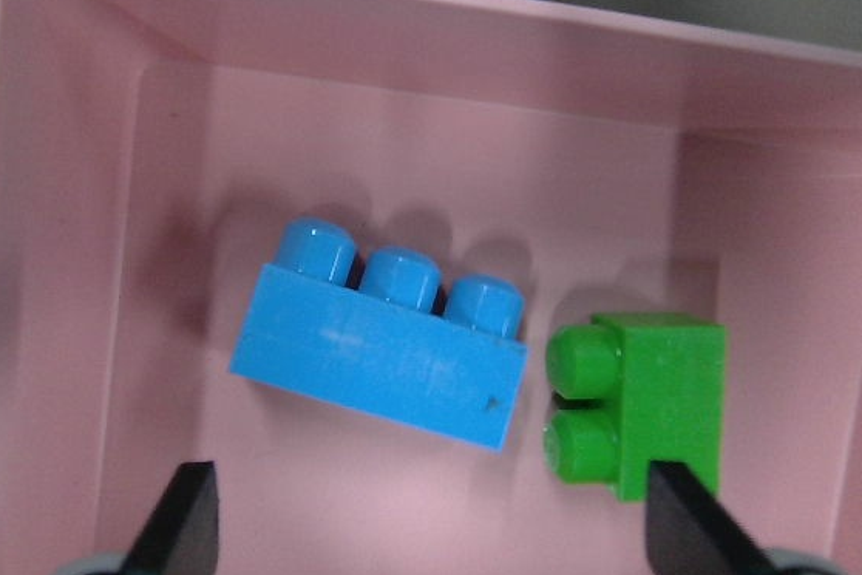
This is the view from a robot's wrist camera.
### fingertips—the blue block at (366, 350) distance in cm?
8.2 centimetres.

